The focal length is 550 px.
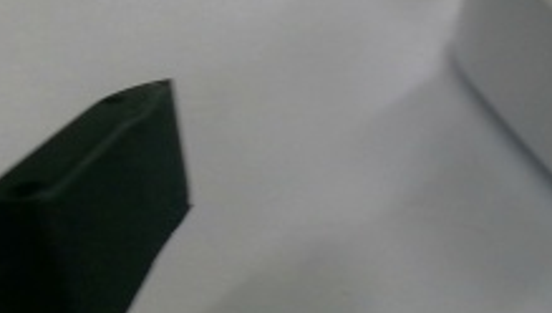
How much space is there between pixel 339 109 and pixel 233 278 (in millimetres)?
59

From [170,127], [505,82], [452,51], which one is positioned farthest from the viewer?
[452,51]

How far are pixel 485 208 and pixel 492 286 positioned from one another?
2.3 cm

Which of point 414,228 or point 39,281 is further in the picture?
point 414,228

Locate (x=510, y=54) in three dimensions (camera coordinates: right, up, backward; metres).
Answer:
(0.069, 0.030, -0.151)

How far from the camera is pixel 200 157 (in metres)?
0.161

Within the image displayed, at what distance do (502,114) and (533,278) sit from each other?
5.1cm

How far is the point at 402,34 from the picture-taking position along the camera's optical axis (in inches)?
7.15

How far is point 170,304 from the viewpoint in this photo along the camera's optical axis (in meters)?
0.141

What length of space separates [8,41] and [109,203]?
125 mm

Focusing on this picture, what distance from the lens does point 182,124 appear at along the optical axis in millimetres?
166

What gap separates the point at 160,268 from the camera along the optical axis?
0.477 ft

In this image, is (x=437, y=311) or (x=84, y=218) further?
(x=437, y=311)

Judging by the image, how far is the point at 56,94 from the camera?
17.3cm

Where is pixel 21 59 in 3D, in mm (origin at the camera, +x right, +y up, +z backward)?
(-76, 30, -180)

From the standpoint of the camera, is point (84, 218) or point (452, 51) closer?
point (84, 218)

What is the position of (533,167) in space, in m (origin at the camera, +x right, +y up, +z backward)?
(0.078, -0.004, -0.156)

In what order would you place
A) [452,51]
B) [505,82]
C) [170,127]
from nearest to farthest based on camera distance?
[170,127] → [505,82] → [452,51]

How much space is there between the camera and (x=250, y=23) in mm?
185

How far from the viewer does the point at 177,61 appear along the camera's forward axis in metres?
0.178

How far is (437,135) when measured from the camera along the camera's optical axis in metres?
0.162

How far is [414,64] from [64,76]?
0.108m
